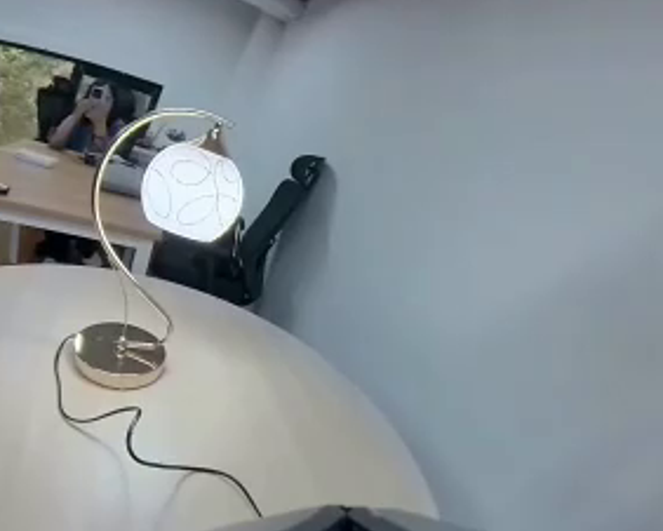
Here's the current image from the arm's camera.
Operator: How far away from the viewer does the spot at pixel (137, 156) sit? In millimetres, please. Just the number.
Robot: 2644
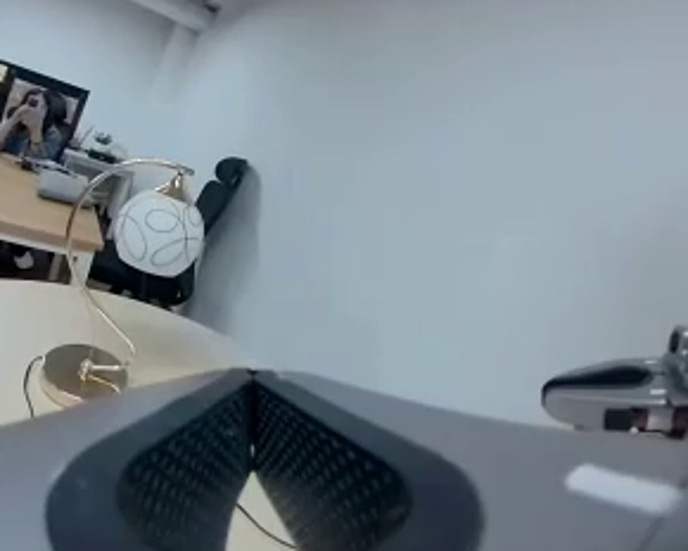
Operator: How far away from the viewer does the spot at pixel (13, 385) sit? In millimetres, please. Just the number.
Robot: 395
